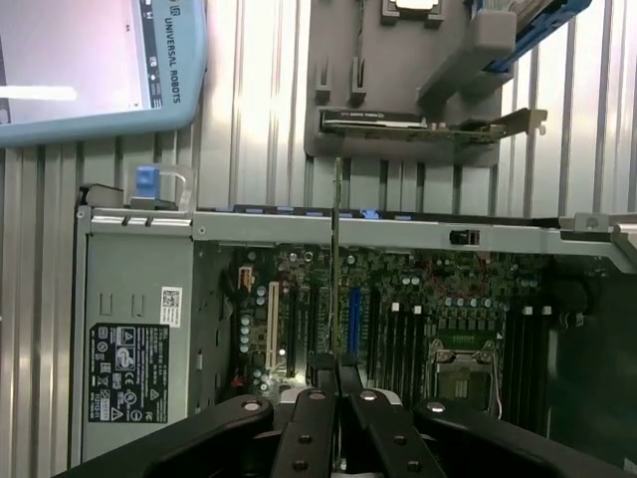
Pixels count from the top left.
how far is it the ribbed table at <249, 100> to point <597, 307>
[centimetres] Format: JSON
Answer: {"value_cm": 38.7}
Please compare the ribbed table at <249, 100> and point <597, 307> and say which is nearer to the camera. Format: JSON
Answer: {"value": "point <597, 307>"}
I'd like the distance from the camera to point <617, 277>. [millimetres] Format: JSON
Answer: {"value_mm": 320}
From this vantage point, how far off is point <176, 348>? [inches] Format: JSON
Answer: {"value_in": 9.8}
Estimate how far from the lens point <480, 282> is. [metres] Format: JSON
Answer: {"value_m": 0.405}
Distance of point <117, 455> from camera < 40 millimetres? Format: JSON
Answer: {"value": false}
